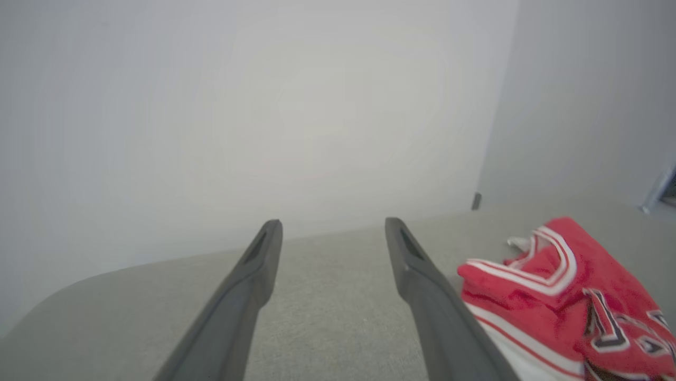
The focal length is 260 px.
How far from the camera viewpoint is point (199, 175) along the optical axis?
0.521 m

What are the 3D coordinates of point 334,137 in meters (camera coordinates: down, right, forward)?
(-0.098, -0.005, 0.566)

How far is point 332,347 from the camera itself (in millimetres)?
253

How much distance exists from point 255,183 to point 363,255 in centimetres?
29.3

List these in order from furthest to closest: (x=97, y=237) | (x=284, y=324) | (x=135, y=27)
(x=97, y=237) > (x=135, y=27) > (x=284, y=324)

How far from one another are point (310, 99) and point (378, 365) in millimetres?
453

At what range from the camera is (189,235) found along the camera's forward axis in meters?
0.559

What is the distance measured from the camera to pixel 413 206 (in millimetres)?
691

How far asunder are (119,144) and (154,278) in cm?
26.4

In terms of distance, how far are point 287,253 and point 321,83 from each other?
333 mm

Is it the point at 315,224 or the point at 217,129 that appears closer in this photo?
the point at 217,129

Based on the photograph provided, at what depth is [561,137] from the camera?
28.68 inches

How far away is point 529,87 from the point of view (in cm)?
64.7

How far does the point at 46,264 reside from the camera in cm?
49.9

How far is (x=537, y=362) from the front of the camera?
19.9 centimetres

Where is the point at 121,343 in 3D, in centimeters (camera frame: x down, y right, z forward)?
(17.8, -23.7, 27.3)

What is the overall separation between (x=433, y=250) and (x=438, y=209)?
35.8 centimetres

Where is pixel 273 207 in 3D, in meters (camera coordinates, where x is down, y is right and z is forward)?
(0.057, -0.142, 0.588)

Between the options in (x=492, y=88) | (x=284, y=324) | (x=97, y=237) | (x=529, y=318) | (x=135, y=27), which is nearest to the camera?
(x=529, y=318)

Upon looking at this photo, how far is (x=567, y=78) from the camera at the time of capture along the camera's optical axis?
664 mm

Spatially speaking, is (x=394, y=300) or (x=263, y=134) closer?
(x=394, y=300)

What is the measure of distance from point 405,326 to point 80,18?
0.641 metres
